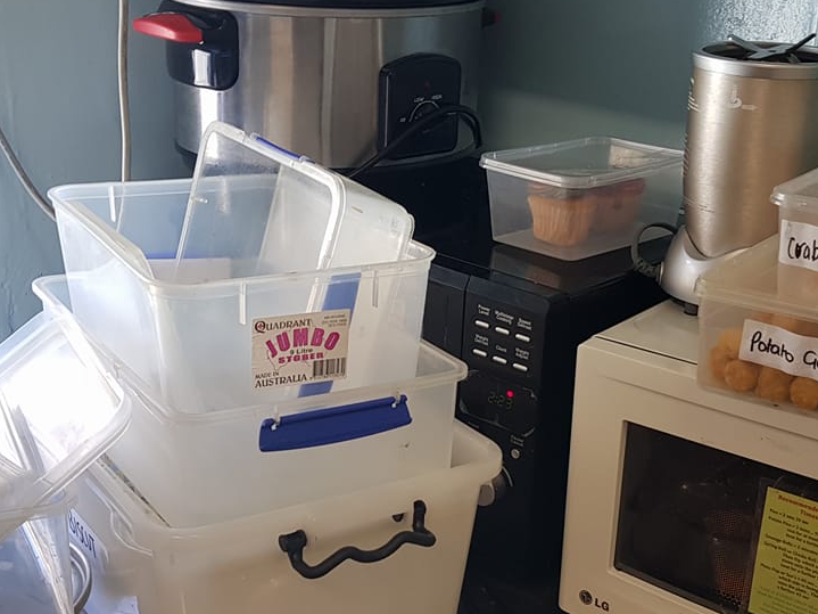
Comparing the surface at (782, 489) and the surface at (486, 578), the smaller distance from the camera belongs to the surface at (782, 489).
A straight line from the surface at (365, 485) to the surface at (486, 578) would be twenty-nine centimetres long.
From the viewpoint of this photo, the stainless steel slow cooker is one hundred sixty-four centimetres away.
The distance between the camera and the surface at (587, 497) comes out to one hundred fifty-one centimetres.
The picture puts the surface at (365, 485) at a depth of one hundred forty-three centimetres.
